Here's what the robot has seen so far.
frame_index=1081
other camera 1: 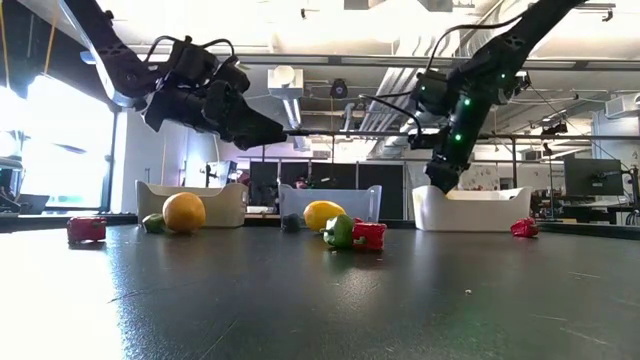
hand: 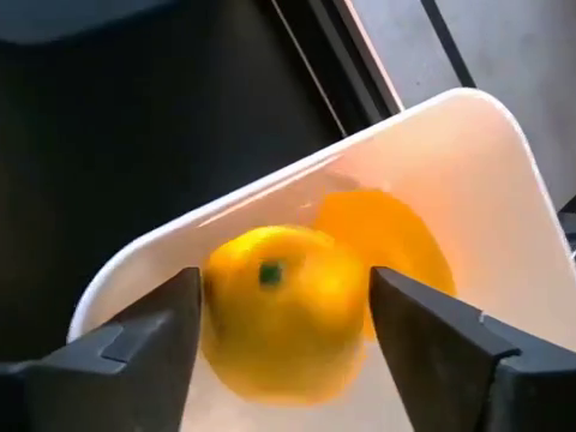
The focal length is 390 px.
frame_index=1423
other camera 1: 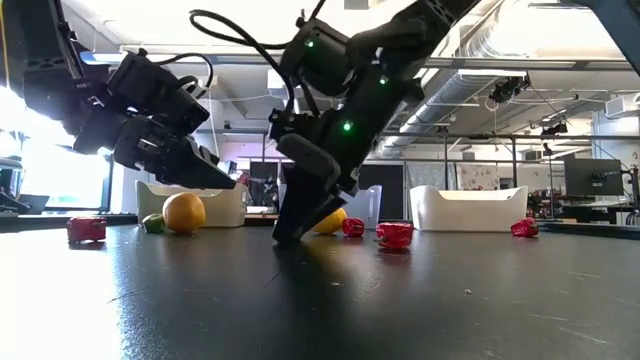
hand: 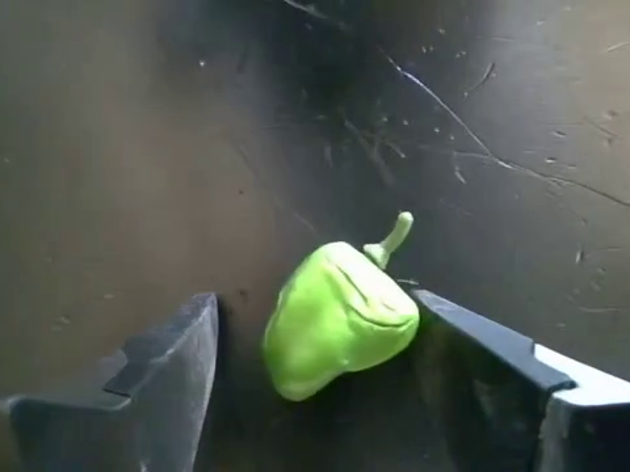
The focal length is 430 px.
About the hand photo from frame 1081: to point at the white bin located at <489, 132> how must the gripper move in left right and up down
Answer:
Right 63 millimetres; up 38 millimetres
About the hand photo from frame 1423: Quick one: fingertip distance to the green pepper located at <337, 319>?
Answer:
17 millimetres
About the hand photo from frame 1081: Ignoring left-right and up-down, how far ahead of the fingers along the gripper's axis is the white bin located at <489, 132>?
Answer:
28 millimetres
